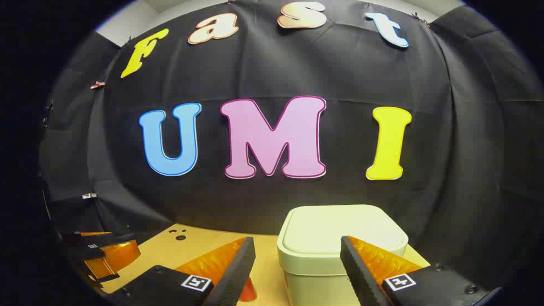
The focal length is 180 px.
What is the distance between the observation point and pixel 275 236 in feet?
2.313

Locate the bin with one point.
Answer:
(341, 269)

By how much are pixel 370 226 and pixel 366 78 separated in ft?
1.751

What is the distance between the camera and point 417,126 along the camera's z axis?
485 mm

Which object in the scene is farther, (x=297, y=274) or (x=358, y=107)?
(x=358, y=107)

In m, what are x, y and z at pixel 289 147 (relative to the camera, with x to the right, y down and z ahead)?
(0.057, -0.022, 0.578)

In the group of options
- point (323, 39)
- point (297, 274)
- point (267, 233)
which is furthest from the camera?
point (267, 233)

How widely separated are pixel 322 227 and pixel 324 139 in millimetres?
361

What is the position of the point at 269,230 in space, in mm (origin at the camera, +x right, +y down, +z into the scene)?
(-19, 371, 679)

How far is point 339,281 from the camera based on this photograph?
0.173 meters

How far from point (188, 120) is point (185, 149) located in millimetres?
123

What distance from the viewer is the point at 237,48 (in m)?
0.540

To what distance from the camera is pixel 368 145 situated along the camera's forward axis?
1.755 feet

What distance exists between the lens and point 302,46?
515mm

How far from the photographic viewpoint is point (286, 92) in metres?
0.549

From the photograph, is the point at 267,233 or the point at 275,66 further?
the point at 267,233

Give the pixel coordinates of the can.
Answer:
[248,290]

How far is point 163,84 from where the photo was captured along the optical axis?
0.537m

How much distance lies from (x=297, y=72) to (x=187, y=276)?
0.619 m
